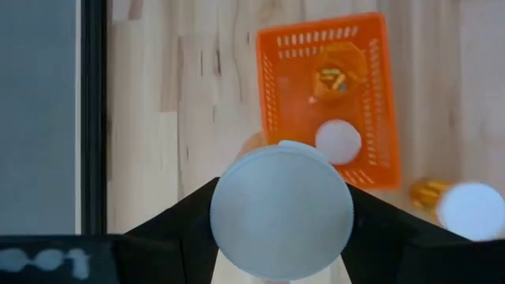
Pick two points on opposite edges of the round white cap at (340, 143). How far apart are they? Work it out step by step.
True size ≈ 4.7 cm
Opposite edges: (322, 125), (354, 157)
Size in the image = √((354 − 322)² + (157 − 125)²) = 45 px
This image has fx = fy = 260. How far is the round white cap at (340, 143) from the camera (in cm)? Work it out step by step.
Depth = focal length × true size / size in the image = 260 × 4.7 / 45 = 27.2 cm
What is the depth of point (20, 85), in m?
0.335
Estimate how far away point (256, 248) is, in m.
0.082
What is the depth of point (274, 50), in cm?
25.1
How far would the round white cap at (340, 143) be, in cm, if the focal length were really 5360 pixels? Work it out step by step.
Depth = focal length × true size / size in the image = 5360 × 4.7 / 45 = 559.8 cm
